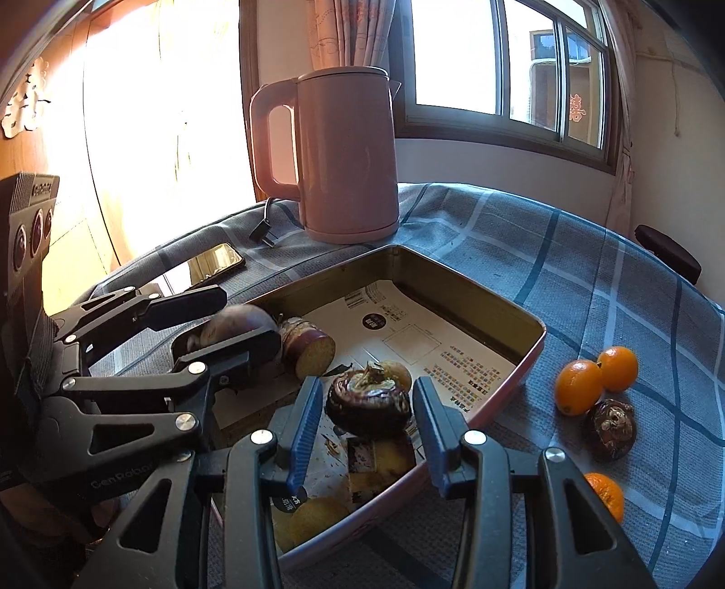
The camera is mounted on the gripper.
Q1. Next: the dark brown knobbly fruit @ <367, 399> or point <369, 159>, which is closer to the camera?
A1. dark brown knobbly fruit @ <367, 399>

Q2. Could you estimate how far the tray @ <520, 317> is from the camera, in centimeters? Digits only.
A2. 16.1

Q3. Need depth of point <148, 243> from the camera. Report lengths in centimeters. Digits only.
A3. 102.9

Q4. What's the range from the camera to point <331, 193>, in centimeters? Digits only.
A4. 31.9

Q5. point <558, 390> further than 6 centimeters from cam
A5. yes

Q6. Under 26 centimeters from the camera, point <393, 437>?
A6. yes

